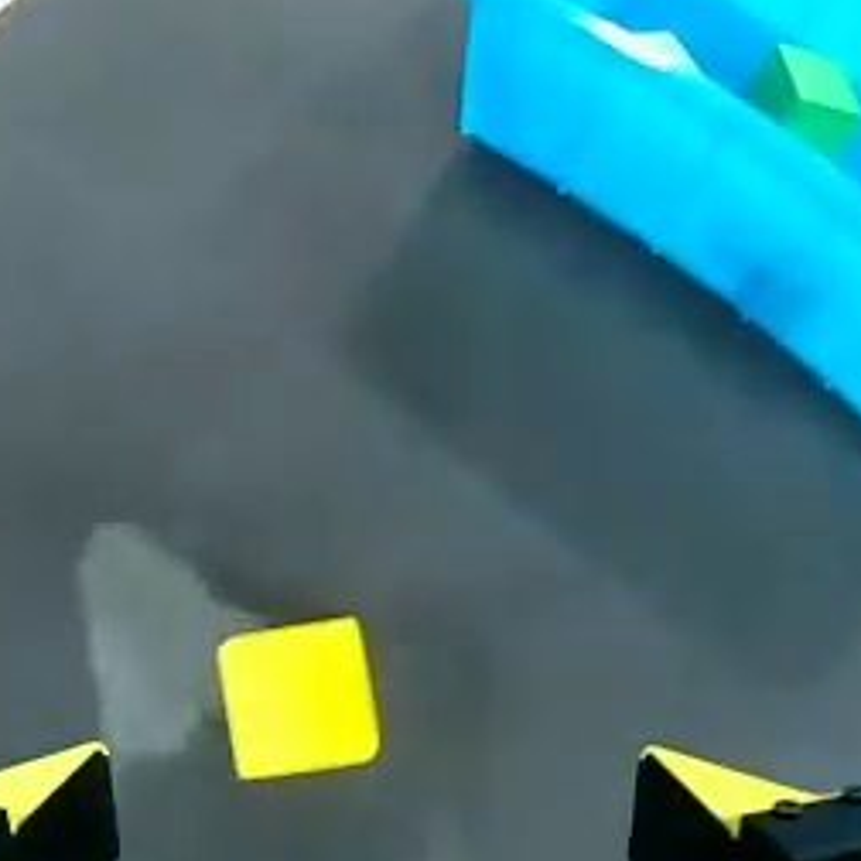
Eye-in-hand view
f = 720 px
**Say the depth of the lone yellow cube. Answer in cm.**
Around 15.0 centimetres.

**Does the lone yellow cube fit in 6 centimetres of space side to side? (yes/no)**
Yes.

